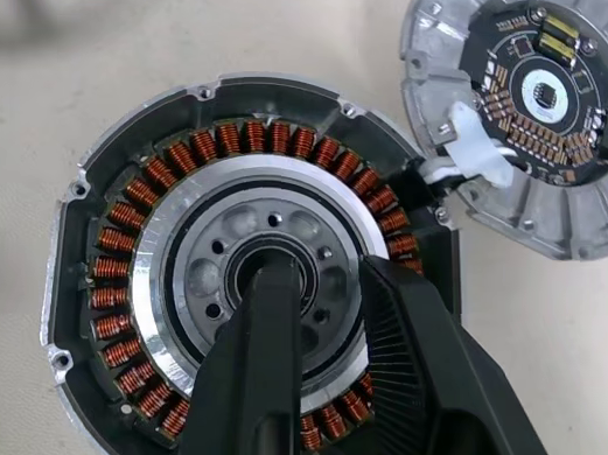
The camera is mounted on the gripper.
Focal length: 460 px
1. Tell me the distance from the viewpoint to the motor housing @ <140, 221>.
A) 22 millimetres B) 46 millimetres C) 10 millimetres D) 97 millimetres
D)
2. How far does the motor housing @ <140, 221> sit from the grey lid @ <538, 92>?
A) 110 millimetres B) 225 millimetres
A)
3. Compare the depth of the grey lid @ <538, 92> and the point at <251, 229>; which is closer to the camera?
A) the point at <251, 229> B) the grey lid @ <538, 92>
A)
4. Measure how far the point at <486, 200> and the point at <174, 74> are from each other.
A) 134 millimetres B) 206 millimetres C) 57 millimetres D) 88 millimetres
D)
5. Camera-to-point at <486, 200> range?
A) 58 millimetres B) 112 millimetres C) 30 millimetres
B)
6. Between the point at <251, 229> and the point at <155, 273>, how far is it?
22 millimetres
